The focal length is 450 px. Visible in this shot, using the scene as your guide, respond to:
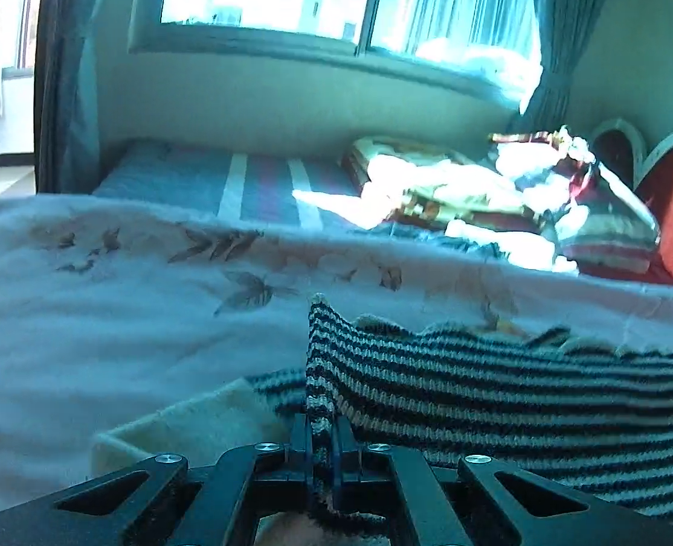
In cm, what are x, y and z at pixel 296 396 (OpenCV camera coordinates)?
(-1.7, 5.2, 18.6)

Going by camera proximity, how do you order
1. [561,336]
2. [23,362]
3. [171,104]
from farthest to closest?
[171,104] → [561,336] → [23,362]

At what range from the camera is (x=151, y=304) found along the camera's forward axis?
244mm

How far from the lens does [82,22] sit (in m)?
1.241

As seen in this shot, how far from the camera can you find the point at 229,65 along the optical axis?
5.071ft

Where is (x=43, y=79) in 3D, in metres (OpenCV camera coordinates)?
(-1.085, -0.766, 1.330)

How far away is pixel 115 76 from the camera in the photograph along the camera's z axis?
4.799 feet

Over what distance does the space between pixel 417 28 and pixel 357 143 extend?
0.646 m

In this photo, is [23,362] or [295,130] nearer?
[23,362]

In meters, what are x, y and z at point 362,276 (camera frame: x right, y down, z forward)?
(0.018, 0.002, 0.314)

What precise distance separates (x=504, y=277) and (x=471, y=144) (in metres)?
1.667

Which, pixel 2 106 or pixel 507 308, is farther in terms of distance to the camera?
pixel 2 106

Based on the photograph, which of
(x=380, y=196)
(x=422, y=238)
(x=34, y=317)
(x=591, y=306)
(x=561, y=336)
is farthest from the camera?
(x=380, y=196)

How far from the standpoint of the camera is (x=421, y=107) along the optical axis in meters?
1.744

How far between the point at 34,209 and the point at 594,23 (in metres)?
2.181

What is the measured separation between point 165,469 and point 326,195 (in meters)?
1.310

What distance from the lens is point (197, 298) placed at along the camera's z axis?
0.259m

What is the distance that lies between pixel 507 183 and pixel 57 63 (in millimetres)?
1650

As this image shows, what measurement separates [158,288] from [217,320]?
4.8 centimetres

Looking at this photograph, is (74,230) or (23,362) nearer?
(23,362)

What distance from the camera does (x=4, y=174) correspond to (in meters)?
2.324

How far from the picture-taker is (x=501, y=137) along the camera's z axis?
1641mm

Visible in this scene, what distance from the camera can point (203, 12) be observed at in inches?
61.73
